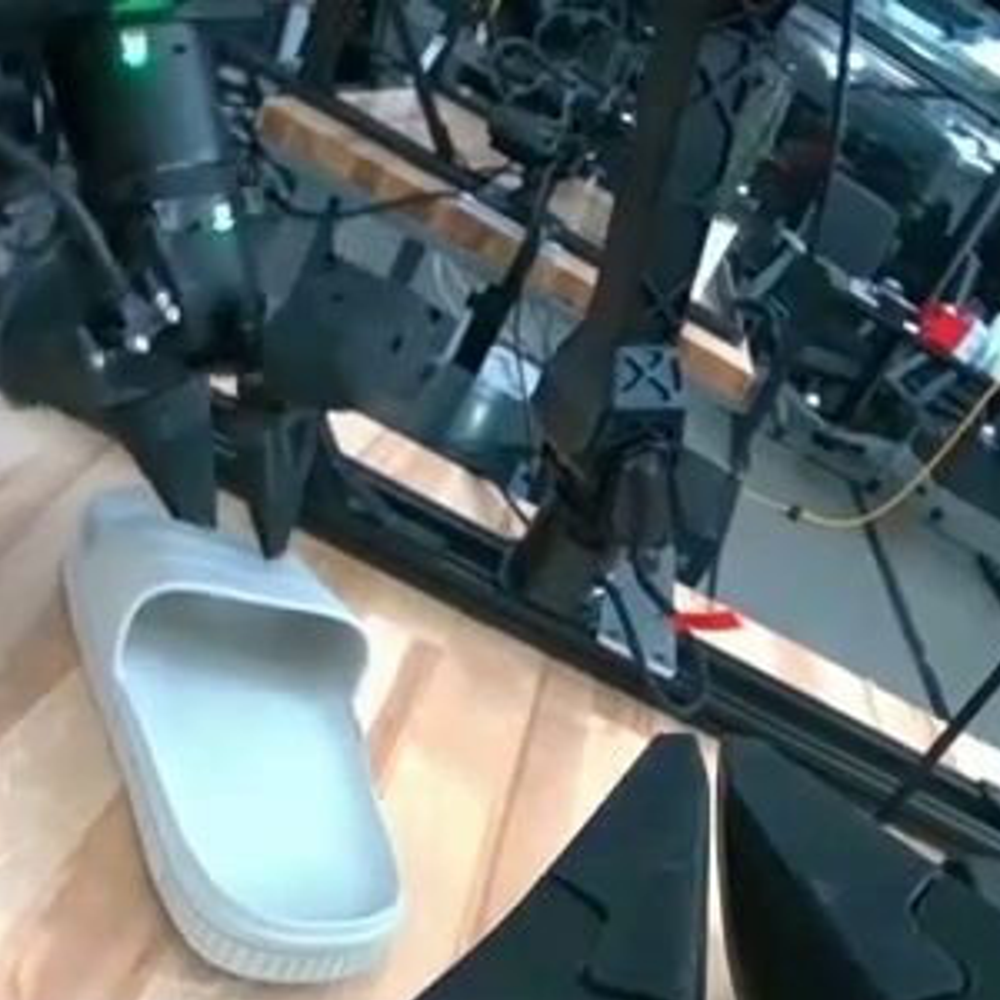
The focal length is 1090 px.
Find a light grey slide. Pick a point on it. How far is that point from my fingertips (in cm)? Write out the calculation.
Where the fingertips would meet: at (735, 776), depth ≈ 10.9 cm
Light grey slide: at (225, 648), depth ≈ 42.0 cm
Ahead = object depth − fingertip depth = 42.0 − 10.9 = 31.1 cm
Right of the fingertips ≈ -16.7 cm
Down from the fingertips ≈ 0.4 cm
Distance = √(ahead² + right² + down²) = √(31.1² + (-16.7)² + 0.4²) = 35.3 cm
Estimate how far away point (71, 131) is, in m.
0.37
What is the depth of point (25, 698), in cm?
39.7
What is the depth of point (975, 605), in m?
4.41
